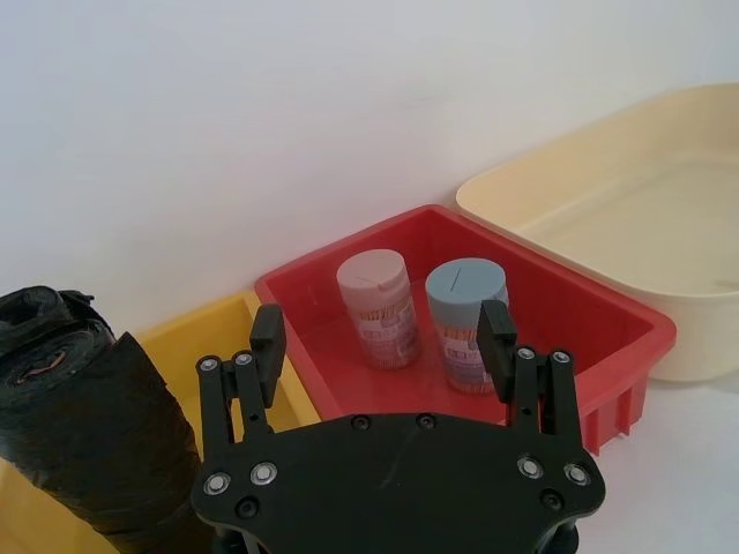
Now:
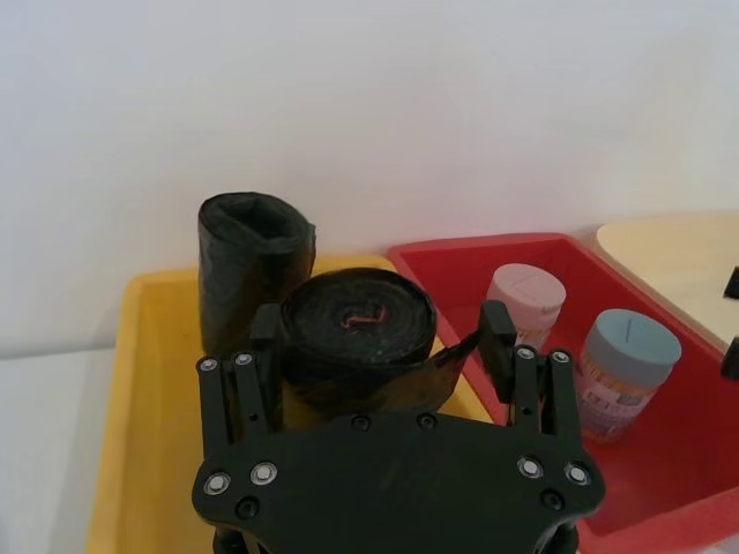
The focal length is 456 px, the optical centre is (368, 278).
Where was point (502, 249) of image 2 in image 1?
[364, 242]
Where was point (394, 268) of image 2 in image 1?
[258, 299]
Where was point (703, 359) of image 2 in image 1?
[549, 278]
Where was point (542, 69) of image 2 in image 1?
[305, 76]
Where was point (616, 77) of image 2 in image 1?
[388, 55]
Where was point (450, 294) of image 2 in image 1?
[333, 301]
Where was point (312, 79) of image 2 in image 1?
[84, 167]
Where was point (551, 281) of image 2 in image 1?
[388, 256]
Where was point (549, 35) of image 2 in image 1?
[294, 46]
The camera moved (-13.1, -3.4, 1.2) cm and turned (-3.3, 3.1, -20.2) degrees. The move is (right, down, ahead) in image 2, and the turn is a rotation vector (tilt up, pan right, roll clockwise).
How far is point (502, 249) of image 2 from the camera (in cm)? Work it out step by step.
Same point in image 1: (364, 242)
Lens distortion: small
With the camera's turn undone = (364, 242) rotated by (3.3, -3.1, 20.2) degrees = (357, 212)
Parallax in x = 357 - 502 = -145 px
Pixels from centre = 357 - 368 = -11 px
Depth = (focal length * move right - pixels from centre * move ahead) / parallax = (456 * (-13.1) - (-11) * 1.2) / (-145) = (-5973.6 - (-13.2)) / (-145) = -5960.4 / (-145) = 41.1 cm
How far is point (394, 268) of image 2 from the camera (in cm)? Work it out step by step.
Same point in image 1: (258, 299)
Lens distortion: small
With the camera's turn undone = (258, 299) rotated by (3.3, -3.1, 20.2) degrees = (236, 229)
Parallax in x = 236 - 394 = -158 px
Pixels from centre = 236 - 368 = -132 px
Depth = (focal length * move right - pixels from centre * move ahead) / parallax = (456 * (-13.1) - (-132) * 1.2) / (-158) = (-5973.6 - (-158.4)) / (-158) = -5815.2 / (-158) = 36.8 cm
